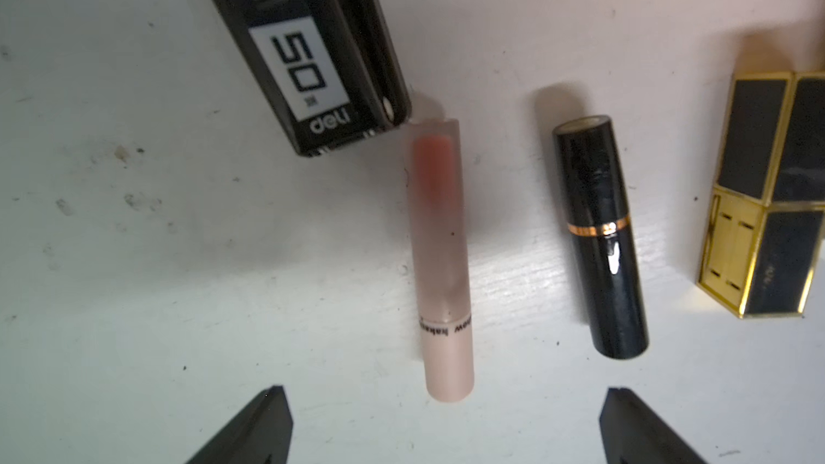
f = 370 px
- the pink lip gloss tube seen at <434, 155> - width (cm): 2
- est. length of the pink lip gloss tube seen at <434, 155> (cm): 10
